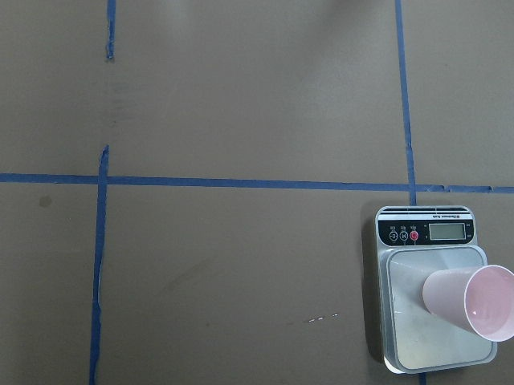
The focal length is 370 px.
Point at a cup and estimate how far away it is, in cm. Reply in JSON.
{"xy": [474, 297], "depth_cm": 43.3}
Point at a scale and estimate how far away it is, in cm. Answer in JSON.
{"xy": [422, 240], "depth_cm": 48.5}
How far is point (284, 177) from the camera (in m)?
0.478
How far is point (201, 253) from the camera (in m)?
0.445
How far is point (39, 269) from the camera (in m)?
0.407
